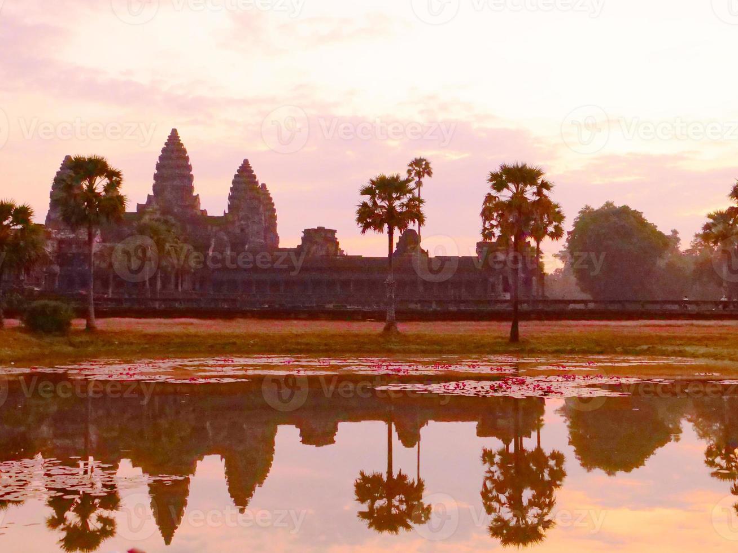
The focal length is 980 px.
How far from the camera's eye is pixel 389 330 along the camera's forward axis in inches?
1810

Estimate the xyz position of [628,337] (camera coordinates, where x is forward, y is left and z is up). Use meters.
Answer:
(43.27, -11.47, -2.71)

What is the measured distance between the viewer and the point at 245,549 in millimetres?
10254

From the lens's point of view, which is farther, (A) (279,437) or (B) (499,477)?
(A) (279,437)

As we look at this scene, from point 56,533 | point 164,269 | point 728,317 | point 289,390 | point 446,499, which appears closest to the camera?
point 56,533

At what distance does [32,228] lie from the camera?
43040mm

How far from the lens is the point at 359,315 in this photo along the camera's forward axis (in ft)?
180

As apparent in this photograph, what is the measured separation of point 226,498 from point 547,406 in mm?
10819

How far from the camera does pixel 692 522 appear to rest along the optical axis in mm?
11311

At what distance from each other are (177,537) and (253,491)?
2.32m

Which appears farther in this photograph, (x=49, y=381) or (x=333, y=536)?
(x=49, y=381)

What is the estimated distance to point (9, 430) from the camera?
58.3 feet

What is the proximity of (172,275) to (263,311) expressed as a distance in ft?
83.7

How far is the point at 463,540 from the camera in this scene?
10671 mm

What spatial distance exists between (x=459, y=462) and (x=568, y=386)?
1089 centimetres

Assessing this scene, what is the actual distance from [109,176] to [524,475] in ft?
121

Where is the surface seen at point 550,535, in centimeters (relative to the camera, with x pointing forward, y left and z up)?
(1084, -201, -288)

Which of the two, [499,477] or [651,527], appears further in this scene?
[499,477]

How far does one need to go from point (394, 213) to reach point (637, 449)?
32.7 metres

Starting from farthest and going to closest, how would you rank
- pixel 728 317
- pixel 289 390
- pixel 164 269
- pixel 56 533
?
pixel 164 269, pixel 728 317, pixel 289 390, pixel 56 533

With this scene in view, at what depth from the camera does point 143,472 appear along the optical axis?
14.0 meters

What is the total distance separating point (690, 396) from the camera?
23541mm

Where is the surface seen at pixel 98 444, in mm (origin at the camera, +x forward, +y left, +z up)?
(16291, 4485, -2795)
